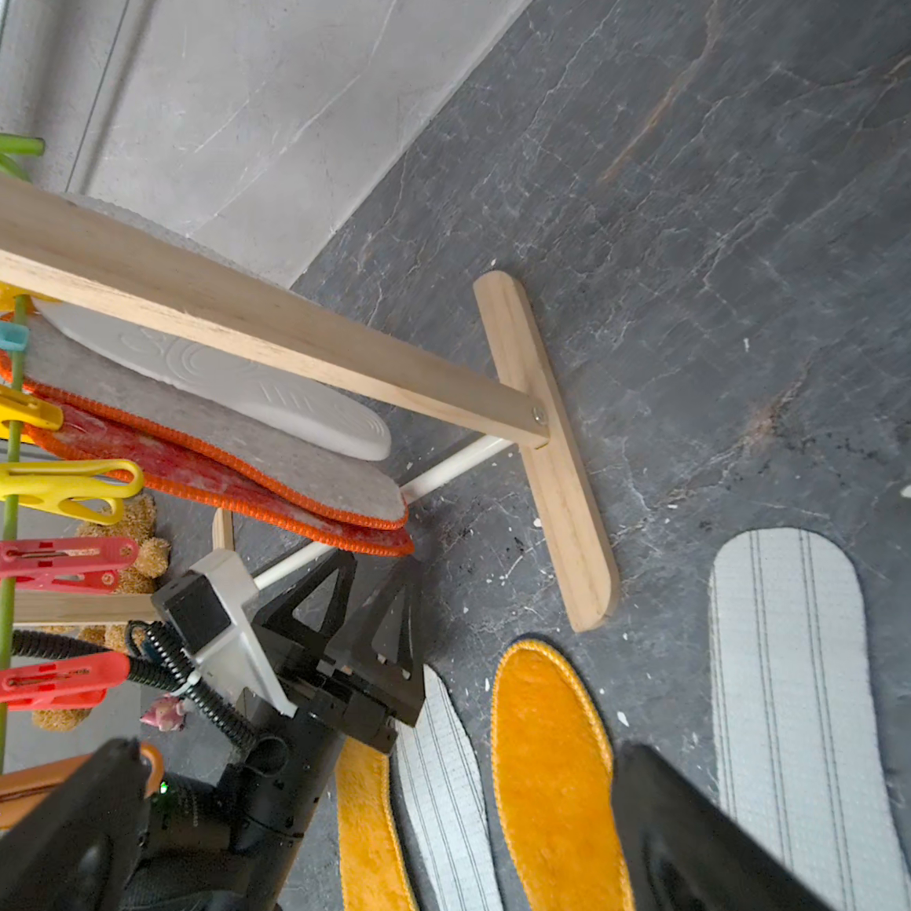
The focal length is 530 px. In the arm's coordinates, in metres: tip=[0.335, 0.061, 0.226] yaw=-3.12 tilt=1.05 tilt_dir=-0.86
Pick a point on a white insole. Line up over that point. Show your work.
White insole: at (791, 691)
Where the gripper would land: (749, 684)
Error right in the picture ≈ 0.015 m
Error up in the picture ≈ -0.001 m
Picture right, in the arm's axes = (cos(yaw), sin(yaw)) = (cos(-3.12), sin(-3.12)) = (-1.000, -0.022)
Picture up, in the arm's axes = (-sin(yaw), cos(yaw)) = (0.022, -1.000)
Move = error right × picture right + error up × picture up = 0.015 × (-1.000, -0.022) + (-0.001) × (0.022, -1.000) = (-0.015, 0.001) m
New position = tip + move = (0.335, 0.061) + (-0.015, 0.001) = (0.320, 0.062) m
Length of the move = √((-0.015)² + 0.001²) = 0.015 m
Already lined up (within 0.02 m)? 0.015 < 0.02, so yes
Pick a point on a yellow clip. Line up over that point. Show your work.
Yellow clip: at (53, 485)
Where the gripper would land: (749, 684)
Error right in the picture ≈ -0.169 m
Error up in the picture ≈ 0.074 m
Picture right, in the arm's axes = (cos(yaw), sin(yaw)) = (cos(-3.12), sin(-3.12)) = (-1.000, -0.022)
Picture up, in the arm's axes = (-sin(yaw), cos(yaw)) = (0.022, -1.000)
Move = error right × picture right + error up × picture up = -0.169 × (-1.000, -0.022) + 0.074 × (0.022, -1.000) = (0.171, -0.070) m
New position = tip + move = (0.335, 0.061) + (0.171, -0.070) = (0.506, -0.009) m
Length of the move = √(0.171² + (-0.070)²) = 0.185 m
Already lined up (within 0.02 m)? 0.185 ≥ 0.02, so no
